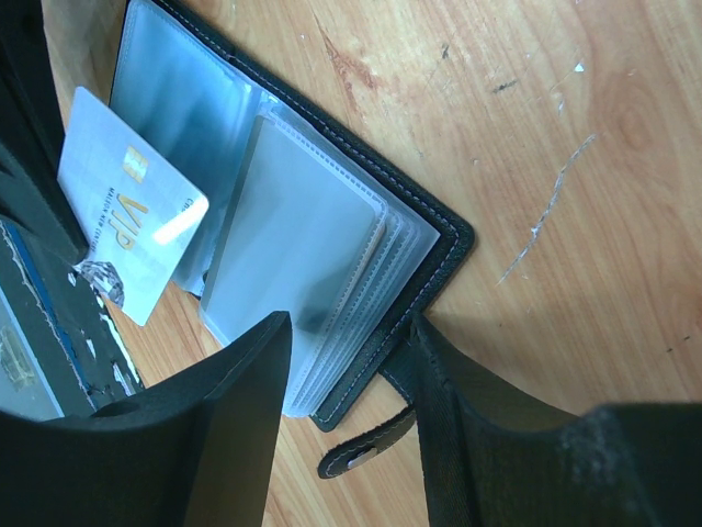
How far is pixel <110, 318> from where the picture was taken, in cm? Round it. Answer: 27 centimeters.
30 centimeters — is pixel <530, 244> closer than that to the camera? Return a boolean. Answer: True
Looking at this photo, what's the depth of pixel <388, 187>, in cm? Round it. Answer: 14 centimeters.
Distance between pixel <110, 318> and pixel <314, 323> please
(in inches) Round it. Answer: About 7 inches, straight-line.
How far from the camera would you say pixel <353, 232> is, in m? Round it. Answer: Roughly 0.14 meters from the viewpoint.
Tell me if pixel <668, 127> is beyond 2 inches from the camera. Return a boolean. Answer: True
